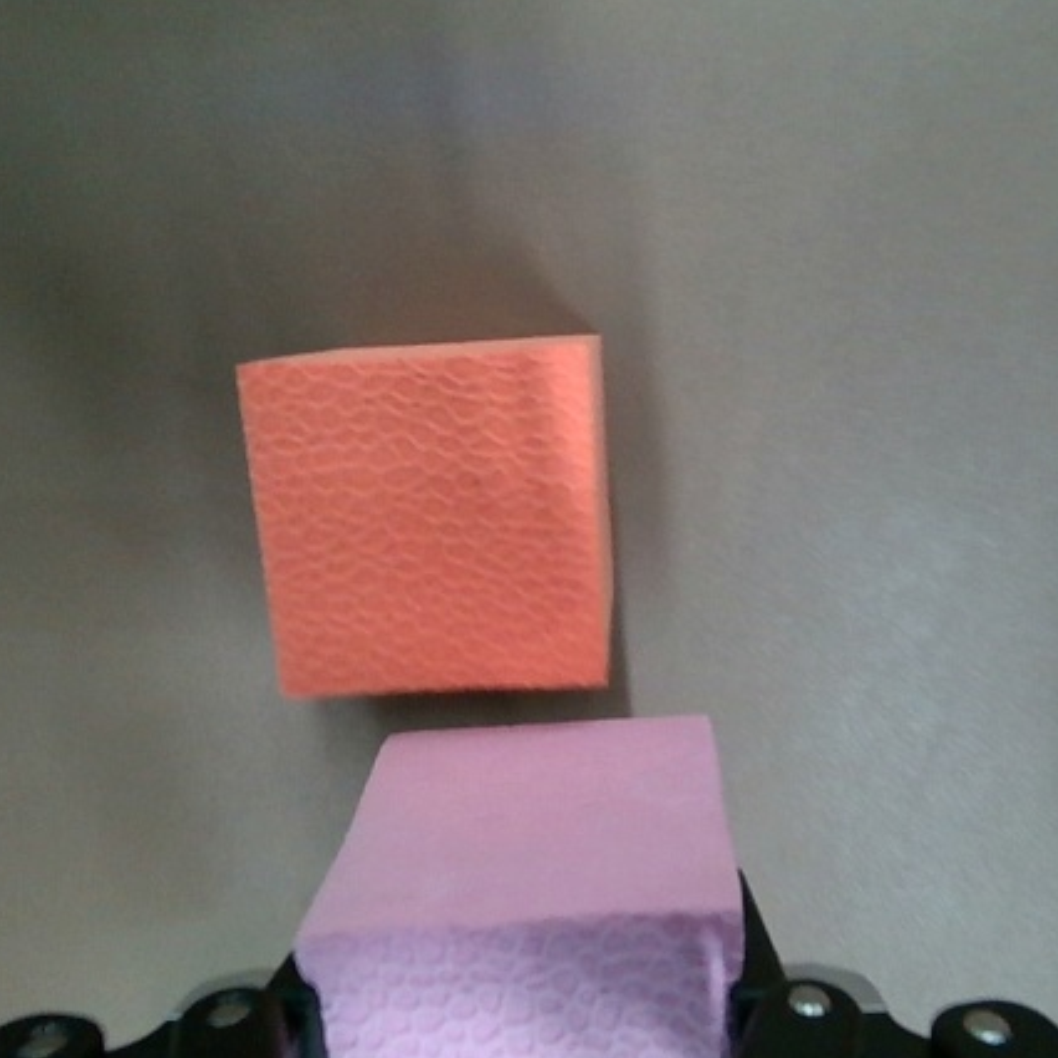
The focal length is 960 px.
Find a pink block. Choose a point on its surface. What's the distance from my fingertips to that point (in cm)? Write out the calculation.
Where the fingertips would meet: at (546, 907), depth: about 16.4 cm
Pink block: at (517, 944), depth: about 11.9 cm
Ahead = object depth - fingertip depth = 11.9 - 16.4 = -4.5 cm
Right of the fingertips: about -0.1 cm
Down from the fingertips: about -1.2 cm
Distance = sqrt(ahead^2 + right^2 + down^2) = sqrt((-4.5)^2 + (-0.1)^2 + (-1.2)^2) = 4.7 cm
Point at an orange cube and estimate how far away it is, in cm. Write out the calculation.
Location: (430, 480)
Edge pixels: (259, 528), (606, 510)
Size in pixels = sqrt((606 - 259)^2 + (528 - 510)^2) = 347 px
Actual size: about 6.0 cm
Distance = focal length * actual size / size in pixels = 960 * 6.0 / 347 = 16.6 cm
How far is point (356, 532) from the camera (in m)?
0.17
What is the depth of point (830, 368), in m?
0.21
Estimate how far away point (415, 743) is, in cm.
18.2
